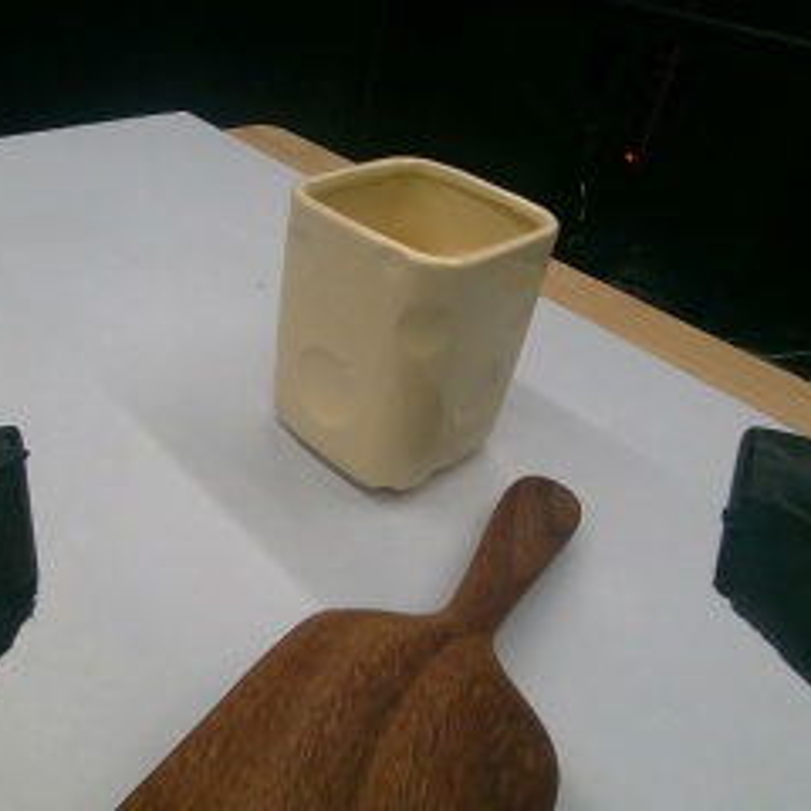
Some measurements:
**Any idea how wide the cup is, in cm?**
around 9.8 centimetres

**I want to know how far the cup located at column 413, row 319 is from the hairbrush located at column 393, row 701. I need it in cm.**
around 12.1 centimetres

